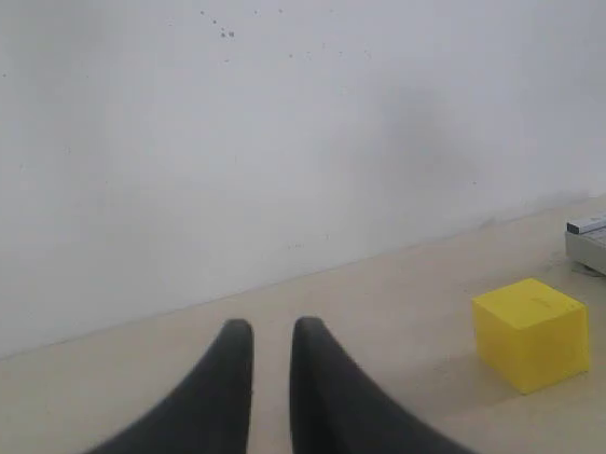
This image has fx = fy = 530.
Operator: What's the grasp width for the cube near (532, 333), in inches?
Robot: About 3.6 inches across.
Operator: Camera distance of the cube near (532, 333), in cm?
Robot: The camera is 40.4 centimetres from the cube near (532, 333).
